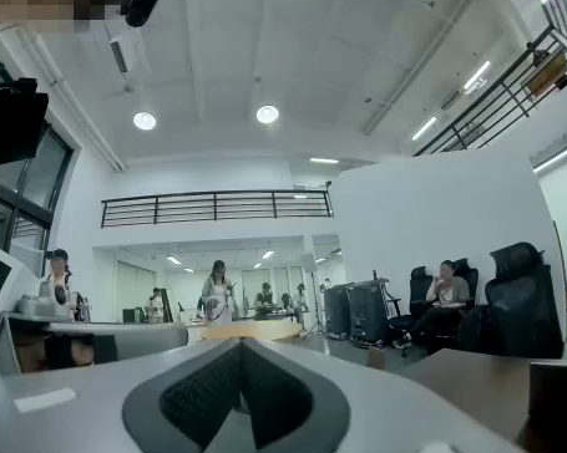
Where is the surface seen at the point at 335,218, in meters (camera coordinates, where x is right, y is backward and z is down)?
(1.360, -4.942, -0.218)

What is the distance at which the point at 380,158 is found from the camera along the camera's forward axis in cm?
667.1

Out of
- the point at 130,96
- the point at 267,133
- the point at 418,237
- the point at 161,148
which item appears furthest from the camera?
the point at 267,133

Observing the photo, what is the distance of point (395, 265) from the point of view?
3070mm

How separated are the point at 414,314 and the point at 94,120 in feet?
26.628

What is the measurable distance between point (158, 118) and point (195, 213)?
10.226 ft

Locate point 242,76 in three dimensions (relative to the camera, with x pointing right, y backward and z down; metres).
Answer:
(-0.863, -4.018, -3.777)

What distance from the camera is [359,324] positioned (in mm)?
2893

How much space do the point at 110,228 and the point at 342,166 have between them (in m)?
8.201

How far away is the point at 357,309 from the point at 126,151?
7035 mm

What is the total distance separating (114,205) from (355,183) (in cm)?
607.6

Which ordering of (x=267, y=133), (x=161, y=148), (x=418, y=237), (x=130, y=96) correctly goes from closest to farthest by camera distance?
(x=418, y=237) → (x=130, y=96) → (x=161, y=148) → (x=267, y=133)

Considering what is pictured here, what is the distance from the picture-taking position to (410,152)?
281.85 inches

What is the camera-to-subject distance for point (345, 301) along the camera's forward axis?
3.568 meters

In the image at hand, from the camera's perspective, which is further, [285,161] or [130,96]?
[285,161]

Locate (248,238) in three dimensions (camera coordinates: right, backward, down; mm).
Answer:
(-830, -4447, 279)

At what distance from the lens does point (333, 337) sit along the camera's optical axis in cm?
341.0

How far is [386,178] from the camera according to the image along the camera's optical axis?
330.5 cm

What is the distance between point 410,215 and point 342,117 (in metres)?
4.640

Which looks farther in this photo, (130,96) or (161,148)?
(161,148)

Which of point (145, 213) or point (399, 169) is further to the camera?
point (145, 213)

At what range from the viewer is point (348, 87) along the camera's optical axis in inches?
190.81

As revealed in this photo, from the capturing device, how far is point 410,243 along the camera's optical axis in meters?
2.813
